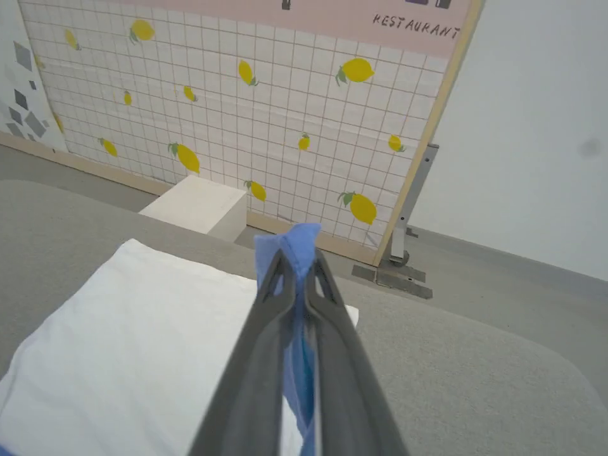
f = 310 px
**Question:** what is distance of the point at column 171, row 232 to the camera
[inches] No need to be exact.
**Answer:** around 20 in

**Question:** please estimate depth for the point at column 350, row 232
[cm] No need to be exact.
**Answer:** around 98 cm

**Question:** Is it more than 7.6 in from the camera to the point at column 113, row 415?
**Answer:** yep

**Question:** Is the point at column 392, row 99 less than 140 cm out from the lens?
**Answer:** yep

